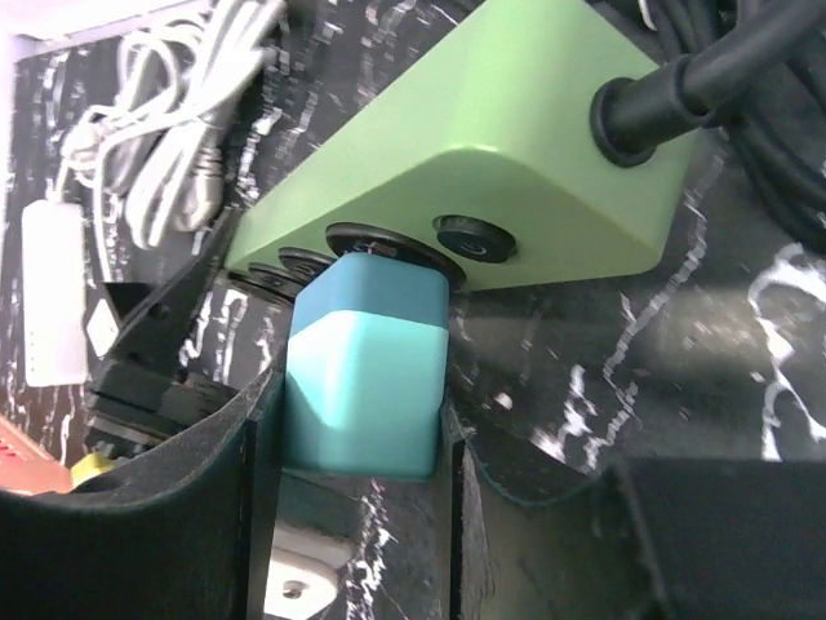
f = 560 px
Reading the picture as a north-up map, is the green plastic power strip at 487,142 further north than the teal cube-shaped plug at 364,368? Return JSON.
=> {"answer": "yes"}
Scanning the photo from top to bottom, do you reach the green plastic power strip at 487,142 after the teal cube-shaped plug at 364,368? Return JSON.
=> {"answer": "no"}
